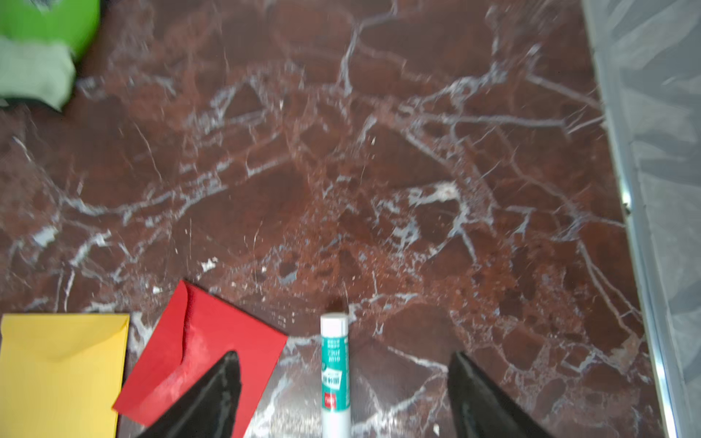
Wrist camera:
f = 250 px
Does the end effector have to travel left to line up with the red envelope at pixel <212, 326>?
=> yep
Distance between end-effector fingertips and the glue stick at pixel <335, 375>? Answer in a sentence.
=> The glue stick at pixel <335, 375> is located 12.3cm from the end effector's fingertips.
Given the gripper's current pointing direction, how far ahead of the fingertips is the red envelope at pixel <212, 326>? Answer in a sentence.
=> Measured along the approach axis, the fingertips are short of the red envelope at pixel <212, 326> by 9.4cm.
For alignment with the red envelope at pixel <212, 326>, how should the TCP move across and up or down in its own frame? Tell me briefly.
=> Move 11.7cm left and 8.9cm down.
